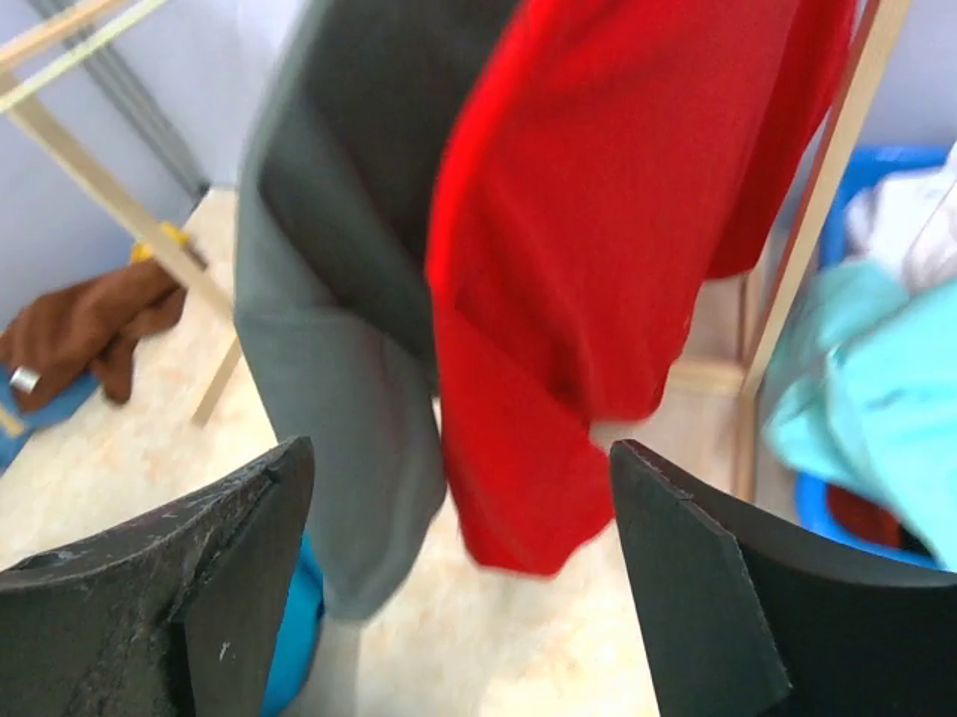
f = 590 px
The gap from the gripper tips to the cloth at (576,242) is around 0.103 meters.
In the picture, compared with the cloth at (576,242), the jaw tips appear lower.
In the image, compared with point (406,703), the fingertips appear higher.
